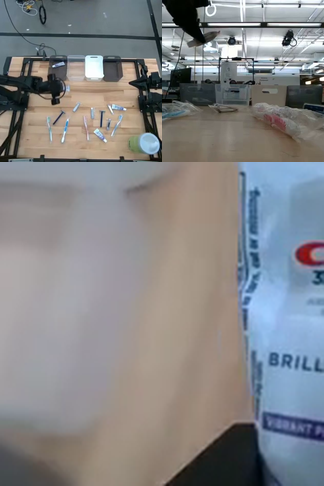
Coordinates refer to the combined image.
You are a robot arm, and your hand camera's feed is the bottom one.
**Find how much deeper the surface at x=13, y=470 is than the surface at x=265, y=319 in this image. Reply in plain English.**
Roughly 24.6 cm.

**What's the depth of the surface at x=257, y=179 in this frame? Reply in plain English.**
Estimated at 9.3 cm.

**What's the distance to the surface at x=136, y=458 from the camera position? Reply in plain English.**
About 31.8 cm from the camera.

**If I drew a straight line from the surface at x=66, y=355 to the surface at x=257, y=273, how long would it be? Reply in plain English.**
Around 26.6 cm.

**does the surface at x=257, y=273 exceed 12 cm in distance from the camera**
no

